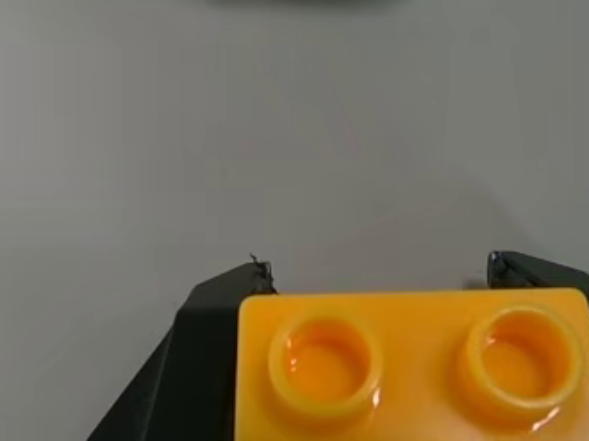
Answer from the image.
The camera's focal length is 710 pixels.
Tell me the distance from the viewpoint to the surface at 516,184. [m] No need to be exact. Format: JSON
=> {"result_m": 0.10}
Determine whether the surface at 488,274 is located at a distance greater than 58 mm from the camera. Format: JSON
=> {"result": true}
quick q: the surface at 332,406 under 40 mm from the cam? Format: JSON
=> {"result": false}
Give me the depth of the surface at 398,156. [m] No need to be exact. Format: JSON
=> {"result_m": 0.11}
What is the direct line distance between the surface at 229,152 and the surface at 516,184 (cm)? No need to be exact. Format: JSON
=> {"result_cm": 4}
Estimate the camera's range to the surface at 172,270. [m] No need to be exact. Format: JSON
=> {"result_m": 0.10}
